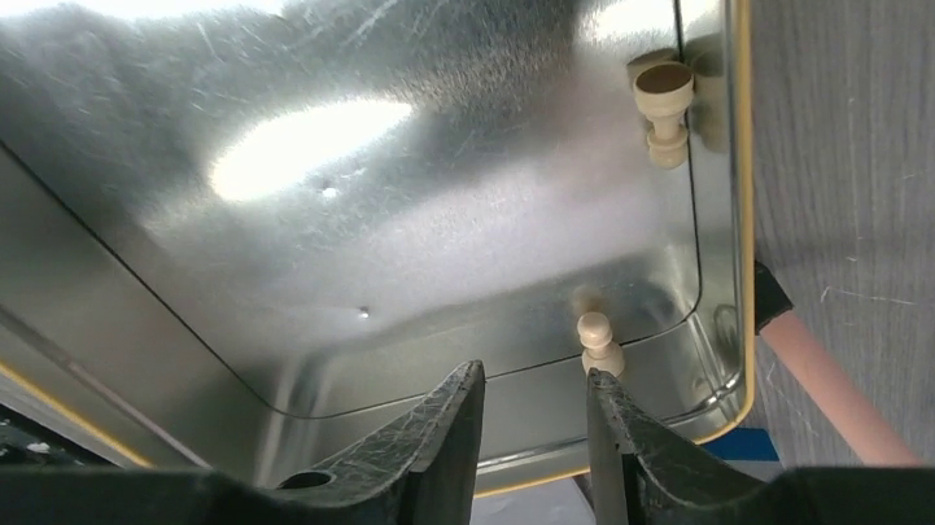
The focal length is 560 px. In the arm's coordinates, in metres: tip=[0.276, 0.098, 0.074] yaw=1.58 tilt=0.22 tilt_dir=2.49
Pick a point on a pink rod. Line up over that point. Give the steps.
Pink rod: pixel (850, 411)
Going straight down, the gripper lands at: (511, 250)
Gap right in the image ≈ 0.104 m
Gap up in the image ≈ -0.031 m
Image right, in the arm's axes = (cos(yaw), sin(yaw)) = (cos(1.58), sin(1.58)) = (-0.009, 1.000)
Image up, in the arm's axes = (-sin(yaw), cos(yaw)) = (-1.000, -0.009)
Move = gap right × image right + gap up × image up = 0.104 × (-0.009, 1.000) + (-0.031) × (-1.000, -0.009) = (0.030, 0.104) m
Target = tip + move = (0.276, 0.098) + (0.030, 0.104) = (0.306, 0.202) m
Distance to move = √(0.030² + 0.104²) = 0.108 m
Lined up already (within 0.02 m)? 0.108 ≥ 0.02, so no
